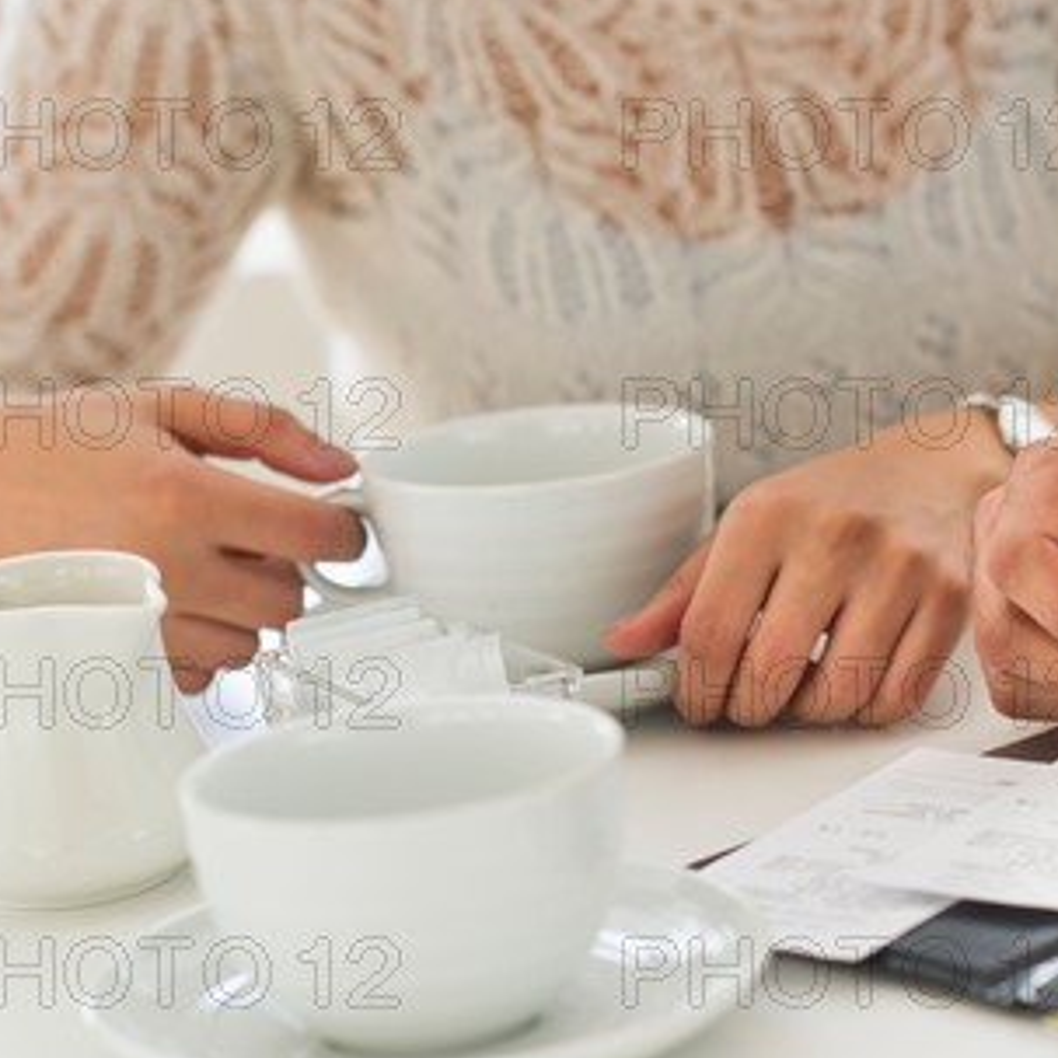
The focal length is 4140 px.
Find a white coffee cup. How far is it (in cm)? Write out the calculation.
Pixel: (410, 864)
Opposite edges: (207, 899), (616, 832)
Span in the image = √((616 − 207)² + (899 − 832)²) = 414 px
True span ≈ 8.5 cm
Depth = focal length × true span ÷ span in the image = 4140 × 8.5 ÷ 414 = 85.0 cm
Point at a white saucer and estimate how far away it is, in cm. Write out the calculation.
Pixel: (560, 1052)
Opposite edges: (99, 1038), (755, 975)
Span in the image = √((755 − 99)² + (1038 − 975)²) = 659 px
True span ≈ 13.9 cm
Depth = focal length × true span ÷ span in the image = 4140 × 13.9 ÷ 659 = 87.3 cm
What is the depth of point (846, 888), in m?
0.96
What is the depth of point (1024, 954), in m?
0.90
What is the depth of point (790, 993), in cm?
91.0
